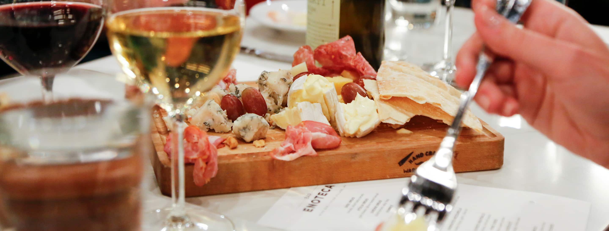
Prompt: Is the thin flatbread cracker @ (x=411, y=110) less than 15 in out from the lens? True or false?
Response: false

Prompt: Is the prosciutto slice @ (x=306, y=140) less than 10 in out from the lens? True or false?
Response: false

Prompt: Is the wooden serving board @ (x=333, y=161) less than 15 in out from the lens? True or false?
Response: false

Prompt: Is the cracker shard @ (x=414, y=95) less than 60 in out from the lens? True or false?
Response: true

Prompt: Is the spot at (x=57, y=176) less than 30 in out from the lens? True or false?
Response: true

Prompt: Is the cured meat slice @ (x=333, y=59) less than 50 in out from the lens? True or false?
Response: true

